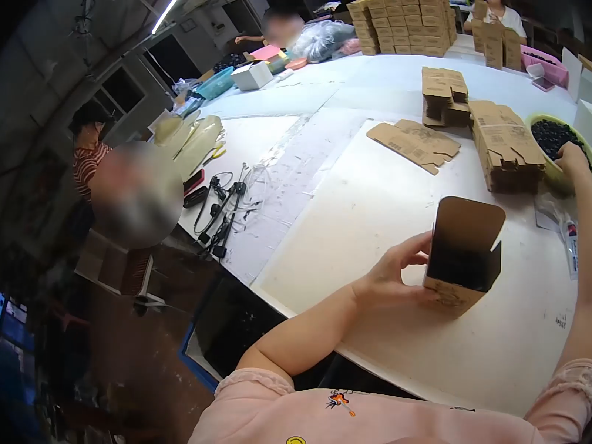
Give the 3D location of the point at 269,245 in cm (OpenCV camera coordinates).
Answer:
(-5.8, 5.1, 49.3)

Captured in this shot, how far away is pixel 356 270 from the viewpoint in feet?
1.201

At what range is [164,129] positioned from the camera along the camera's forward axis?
5.350 feet

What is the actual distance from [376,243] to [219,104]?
1.531 m

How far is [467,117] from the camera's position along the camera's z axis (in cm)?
40.5

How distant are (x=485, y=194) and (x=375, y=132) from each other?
326 mm

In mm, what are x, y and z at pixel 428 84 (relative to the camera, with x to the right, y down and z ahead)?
(335, -359, 434)

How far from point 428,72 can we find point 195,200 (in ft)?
2.827

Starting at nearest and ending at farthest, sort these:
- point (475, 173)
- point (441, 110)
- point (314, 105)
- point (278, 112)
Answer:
point (475, 173) → point (441, 110) → point (314, 105) → point (278, 112)

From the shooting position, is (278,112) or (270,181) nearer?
(270,181)

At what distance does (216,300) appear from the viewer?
100.5cm

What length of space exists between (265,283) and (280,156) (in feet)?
1.292

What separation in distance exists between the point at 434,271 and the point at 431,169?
11.83 inches

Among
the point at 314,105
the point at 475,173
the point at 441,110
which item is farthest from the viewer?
the point at 314,105

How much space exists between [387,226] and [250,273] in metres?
0.295

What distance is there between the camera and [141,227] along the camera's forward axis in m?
1.403

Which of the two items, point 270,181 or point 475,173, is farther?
point 270,181

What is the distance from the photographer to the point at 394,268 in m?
0.251

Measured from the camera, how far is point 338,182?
0.503 meters

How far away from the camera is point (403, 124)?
1.704 feet

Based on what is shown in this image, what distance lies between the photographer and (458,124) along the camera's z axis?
43.3 centimetres

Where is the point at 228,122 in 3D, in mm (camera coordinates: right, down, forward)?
(-347, -512, 1058)
